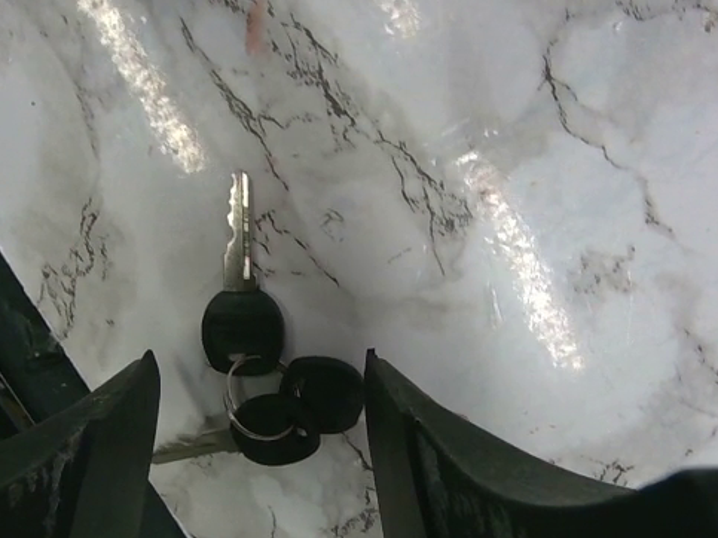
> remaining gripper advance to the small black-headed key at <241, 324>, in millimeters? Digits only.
14
